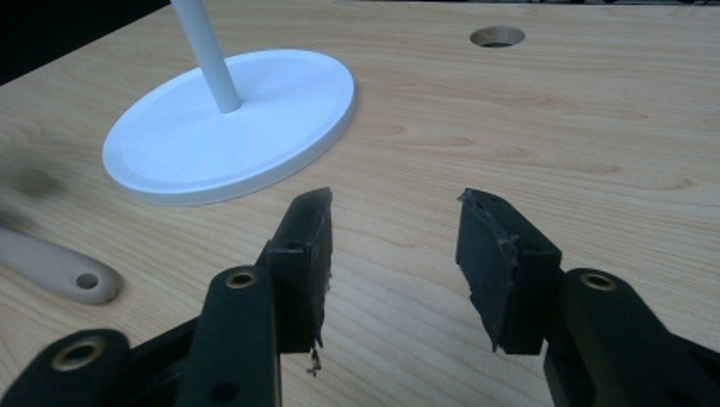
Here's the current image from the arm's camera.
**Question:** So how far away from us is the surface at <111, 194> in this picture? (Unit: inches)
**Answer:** About 10.5 inches.

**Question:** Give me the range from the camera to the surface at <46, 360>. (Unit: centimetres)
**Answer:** About 5.3 centimetres.

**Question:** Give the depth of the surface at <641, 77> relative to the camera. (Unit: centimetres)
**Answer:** About 26.7 centimetres.

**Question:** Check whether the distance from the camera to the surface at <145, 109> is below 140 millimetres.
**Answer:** No.

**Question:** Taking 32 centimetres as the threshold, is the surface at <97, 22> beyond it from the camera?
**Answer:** Yes.

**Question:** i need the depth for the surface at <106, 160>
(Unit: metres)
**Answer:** About 0.278 metres.

